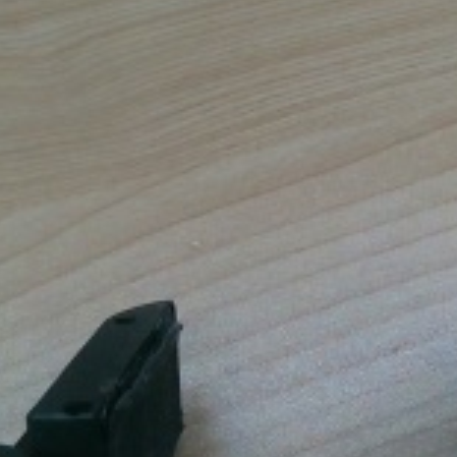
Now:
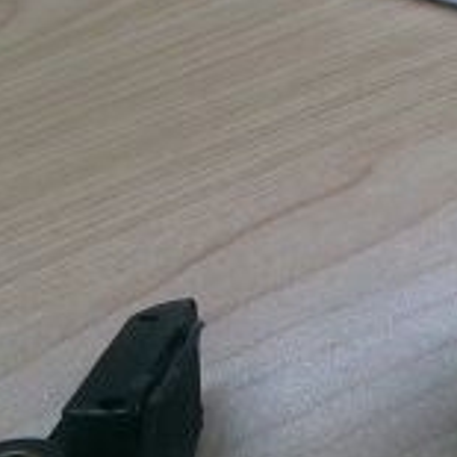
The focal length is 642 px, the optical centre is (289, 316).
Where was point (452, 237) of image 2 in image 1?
out of view
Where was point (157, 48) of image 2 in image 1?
out of view
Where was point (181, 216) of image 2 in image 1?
out of view
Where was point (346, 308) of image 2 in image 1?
out of view
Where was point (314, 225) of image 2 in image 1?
out of view
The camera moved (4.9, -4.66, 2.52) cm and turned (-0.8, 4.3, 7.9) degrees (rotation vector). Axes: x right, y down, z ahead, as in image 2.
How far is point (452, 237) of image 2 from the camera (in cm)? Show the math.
In image 1: out of view, so can't triangulate
Estimated depth ≈ 12.8 cm
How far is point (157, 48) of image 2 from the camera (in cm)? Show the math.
In image 1: out of view, so can't triangulate
Estimated depth ≈ 15.6 cm
